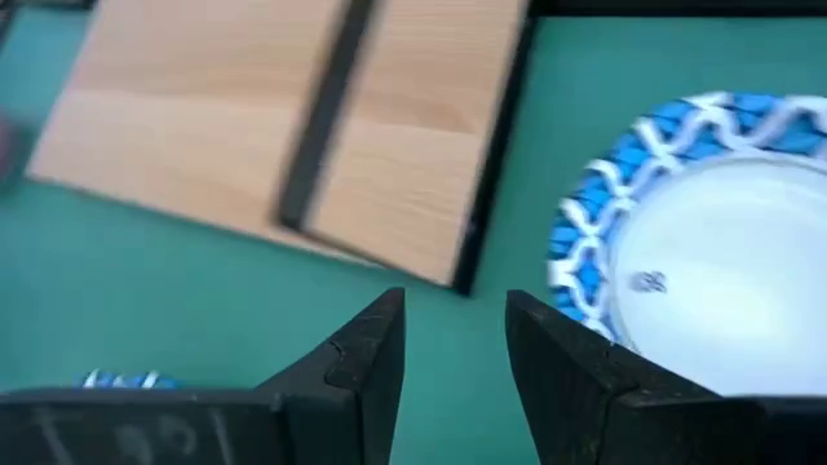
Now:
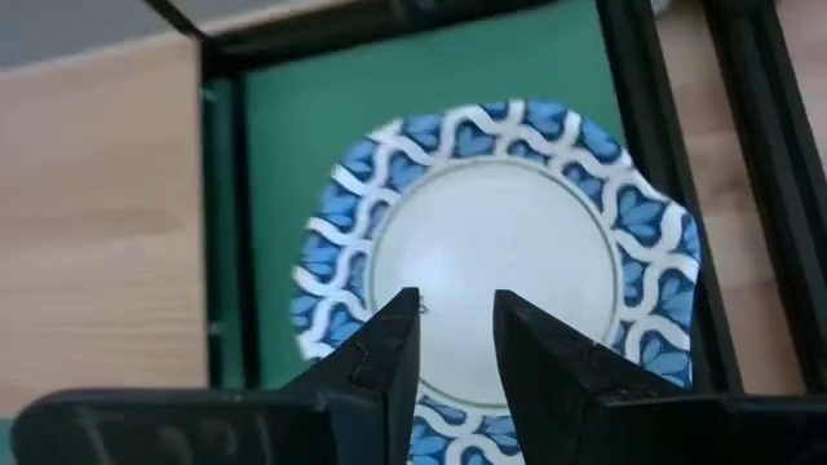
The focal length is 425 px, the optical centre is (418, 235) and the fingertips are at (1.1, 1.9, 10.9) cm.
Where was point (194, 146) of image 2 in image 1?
[503, 63]
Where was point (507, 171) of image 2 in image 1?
[814, 179]
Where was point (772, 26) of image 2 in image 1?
out of view
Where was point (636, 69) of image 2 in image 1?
out of view
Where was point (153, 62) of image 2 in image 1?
out of view
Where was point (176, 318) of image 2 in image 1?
[444, 206]
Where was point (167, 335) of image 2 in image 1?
[436, 219]
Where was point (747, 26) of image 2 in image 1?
out of view
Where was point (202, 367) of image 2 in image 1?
[455, 255]
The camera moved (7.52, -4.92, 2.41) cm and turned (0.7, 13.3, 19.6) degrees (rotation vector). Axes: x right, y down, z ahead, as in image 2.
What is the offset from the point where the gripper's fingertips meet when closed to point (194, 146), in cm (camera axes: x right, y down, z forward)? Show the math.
In image 1: (503, 63)
Lens distortion: small
Without the rotation = (503, 63) rotated by (-0.7, -13.3, -19.6) degrees = (344, 68)
Disparity in x = 344 − 194 = 150 px
Pixels from centre = 344 − 418 = -74 px
Depth = (focal length × move right − pixels from centre × move ahead) ÷ disparity = (425 × 7.52 − (-74) × 2.41) ÷ 150 = (3196 − (-178.34)) ÷ 150 = 3374.34 ÷ 150 = 22.5 cm
Right of the camera ≈ -12.0 cm
Down from the camera ≈ -4.8 cm
Offset = (right, down, depth) − fingertips = (-12.0, -4.8, 22.5) − (1.1, 1.9, 10.9) = (-13.1, -6.7, 11.6) cm
Would the fingertips close on that exact spot? no
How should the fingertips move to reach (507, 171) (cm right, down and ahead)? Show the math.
In image 1: (814, 179)
Lens distortion: small
Without the rotation = (814, 179) rotated by (-0.7, -13.3, -19.6) degrees = (629, 98)
Disparity in x = 629 − 507 = 122 px
Pixels from centre = 629 − 418 = 211 px
Depth = (focal length × move right − pixels from centre × move ahead) ÷ disparity = (425 × 7.52 − 211 × 2.41) ÷ 122 = (3196 − 508.51) ÷ 122 = 2687.49 ÷ 122 = 22.0 cm
Right of the camera = (x − centre x) × depth ÷ focal length = (507 − 418) × 22.0 ÷ 425 = 4.6 cm
Down from the camera = (y − centre y) × depth ÷ focal length = (171 − 235) × 22.0 ÷ 425 = -3.3 cm
Offset = (right, down, depth) − fingertips = (4.6, -3.3, 22.0) − (1.1, 1.9, 10.9) = (3.5, -5.2, 11.1) cm
Would the fingertips close on that exact spot? no
